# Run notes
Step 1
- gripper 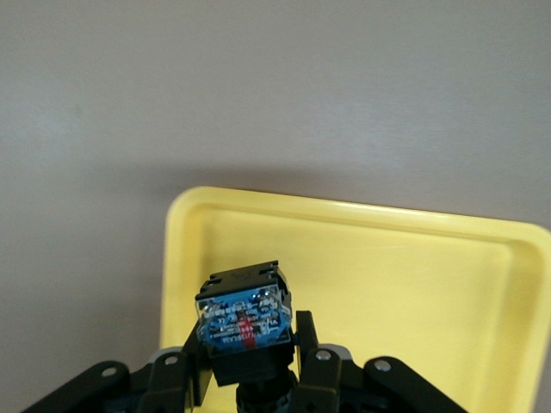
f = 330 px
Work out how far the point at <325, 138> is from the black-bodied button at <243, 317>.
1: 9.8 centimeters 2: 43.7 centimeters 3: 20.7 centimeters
3
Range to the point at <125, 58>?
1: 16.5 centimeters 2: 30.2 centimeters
2
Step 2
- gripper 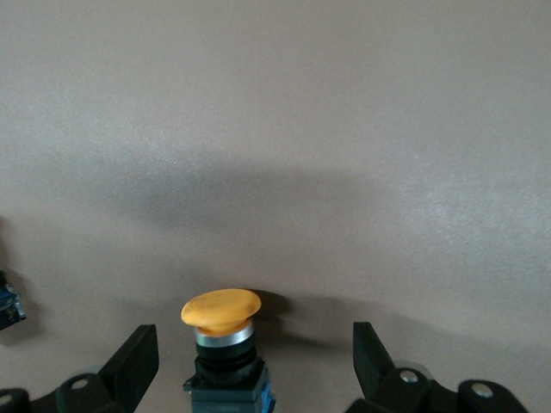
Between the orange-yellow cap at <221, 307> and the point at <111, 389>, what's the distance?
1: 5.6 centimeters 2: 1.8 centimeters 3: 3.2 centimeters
1
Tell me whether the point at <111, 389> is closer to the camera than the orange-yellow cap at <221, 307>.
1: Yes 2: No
1
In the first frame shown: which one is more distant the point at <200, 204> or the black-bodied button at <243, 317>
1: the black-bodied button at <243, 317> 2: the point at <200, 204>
2
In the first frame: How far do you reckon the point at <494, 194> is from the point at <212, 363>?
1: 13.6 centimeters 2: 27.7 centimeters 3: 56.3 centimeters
2
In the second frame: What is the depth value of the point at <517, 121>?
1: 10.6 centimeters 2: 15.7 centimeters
2
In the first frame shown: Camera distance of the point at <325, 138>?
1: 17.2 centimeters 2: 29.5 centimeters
2
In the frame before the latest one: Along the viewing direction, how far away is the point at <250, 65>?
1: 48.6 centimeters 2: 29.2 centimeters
2
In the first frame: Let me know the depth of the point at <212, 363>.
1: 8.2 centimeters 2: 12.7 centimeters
2
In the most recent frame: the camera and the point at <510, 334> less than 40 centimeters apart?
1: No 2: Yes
2
